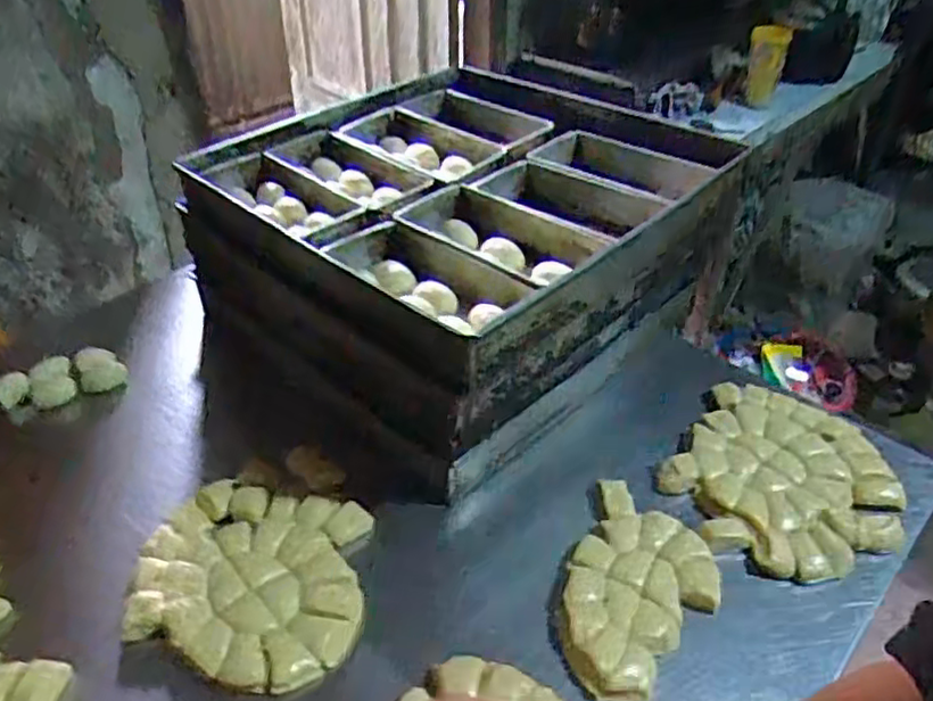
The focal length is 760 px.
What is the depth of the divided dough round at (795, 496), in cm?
74.3
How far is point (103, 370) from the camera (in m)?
0.830
